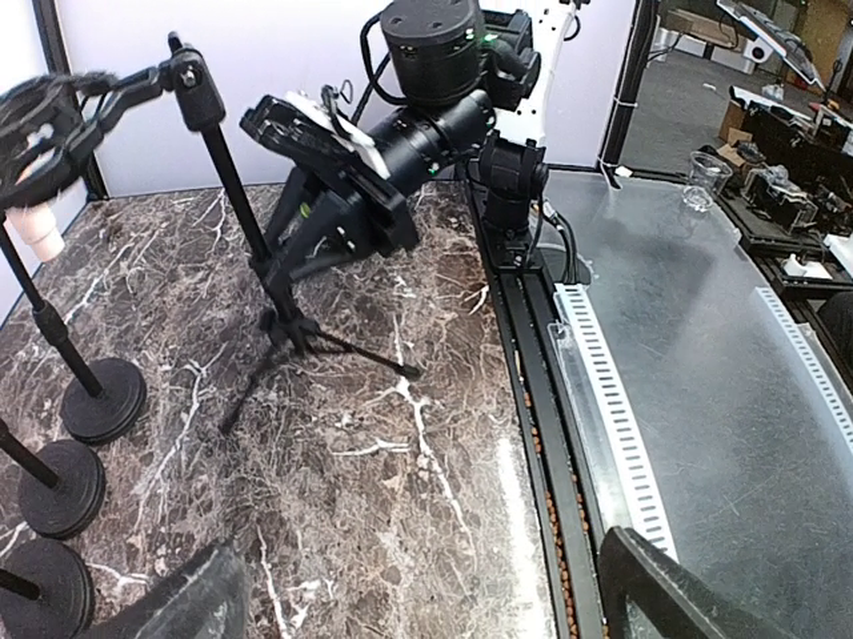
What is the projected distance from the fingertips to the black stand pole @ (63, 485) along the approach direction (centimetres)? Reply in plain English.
The gripper's remaining advance to be level with the black stand pole @ (63, 485) is 17 cm.
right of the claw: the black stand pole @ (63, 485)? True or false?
False.
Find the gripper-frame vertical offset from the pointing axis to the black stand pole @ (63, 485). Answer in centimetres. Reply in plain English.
In the gripper's frame, the vertical correction needed to align with the black stand pole @ (63, 485) is 19 cm down.
